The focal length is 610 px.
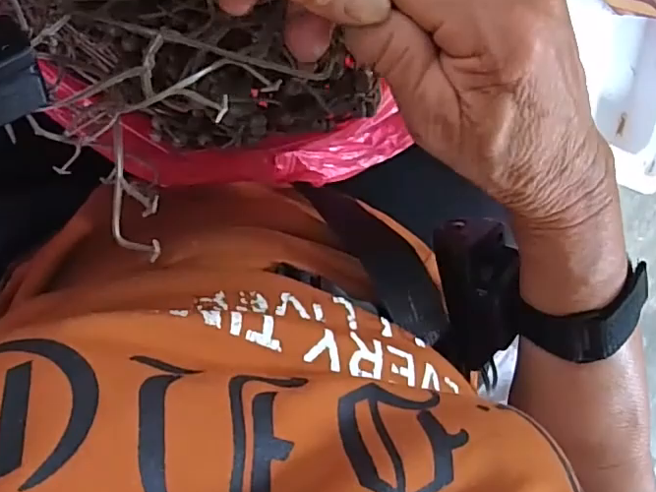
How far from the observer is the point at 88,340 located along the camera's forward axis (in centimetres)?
15.7

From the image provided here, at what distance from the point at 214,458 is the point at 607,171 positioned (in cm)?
18.1

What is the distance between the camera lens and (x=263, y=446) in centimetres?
15.8

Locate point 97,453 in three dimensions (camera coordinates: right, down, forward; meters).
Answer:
(-0.053, 0.048, 0.129)

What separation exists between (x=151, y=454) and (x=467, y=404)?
0.367ft

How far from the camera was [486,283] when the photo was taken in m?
0.263

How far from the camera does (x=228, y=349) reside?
18.6 centimetres

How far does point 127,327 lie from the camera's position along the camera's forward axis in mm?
169

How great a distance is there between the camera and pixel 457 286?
0.281 metres

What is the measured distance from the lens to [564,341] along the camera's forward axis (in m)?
0.248

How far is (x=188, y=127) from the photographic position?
27.3 cm

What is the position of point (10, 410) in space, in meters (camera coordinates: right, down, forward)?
(-0.076, 0.038, 0.127)

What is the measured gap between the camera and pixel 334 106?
0.265m

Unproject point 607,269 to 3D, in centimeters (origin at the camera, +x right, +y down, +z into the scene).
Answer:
(11.5, 0.6, 22.8)
